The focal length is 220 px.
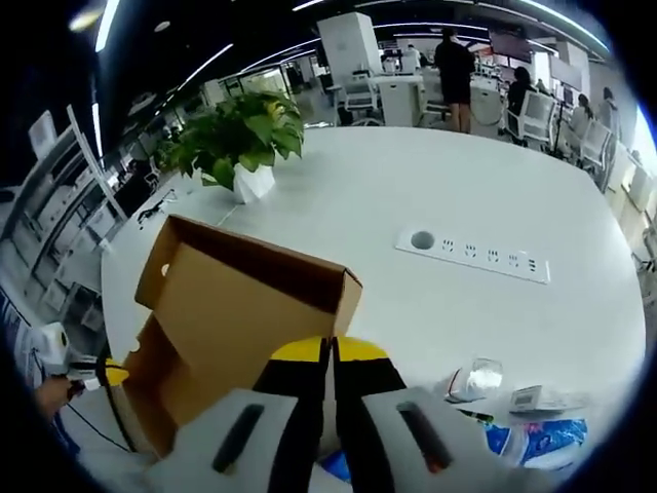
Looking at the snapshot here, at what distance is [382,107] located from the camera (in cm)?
244.1

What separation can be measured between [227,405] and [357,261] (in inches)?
12.19

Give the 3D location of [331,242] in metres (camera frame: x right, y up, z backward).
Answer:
(0.003, 0.000, -0.390)

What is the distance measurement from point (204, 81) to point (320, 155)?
6476mm

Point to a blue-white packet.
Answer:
(534,442)

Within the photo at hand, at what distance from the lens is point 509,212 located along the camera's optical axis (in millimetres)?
329

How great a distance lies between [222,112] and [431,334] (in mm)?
550

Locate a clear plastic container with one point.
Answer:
(474, 378)

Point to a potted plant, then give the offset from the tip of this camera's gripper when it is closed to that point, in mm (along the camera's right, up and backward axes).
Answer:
(238, 134), offset (-214, 299, -283)

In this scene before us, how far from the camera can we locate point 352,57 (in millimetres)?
3550

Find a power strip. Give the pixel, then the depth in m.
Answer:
(472, 257), 0.293 m

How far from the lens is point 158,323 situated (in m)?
0.228

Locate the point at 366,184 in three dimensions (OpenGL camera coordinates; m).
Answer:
(0.089, 0.138, -0.495)

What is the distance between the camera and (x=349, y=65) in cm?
372.8

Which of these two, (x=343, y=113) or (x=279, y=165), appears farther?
(x=343, y=113)

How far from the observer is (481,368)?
103 mm

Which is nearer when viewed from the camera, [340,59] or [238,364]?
[238,364]

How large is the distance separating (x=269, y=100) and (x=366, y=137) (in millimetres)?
415

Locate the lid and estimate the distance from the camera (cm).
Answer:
(236, 298), 18.6 cm

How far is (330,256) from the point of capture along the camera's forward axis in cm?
37.0

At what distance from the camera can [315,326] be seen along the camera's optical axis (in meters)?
0.148
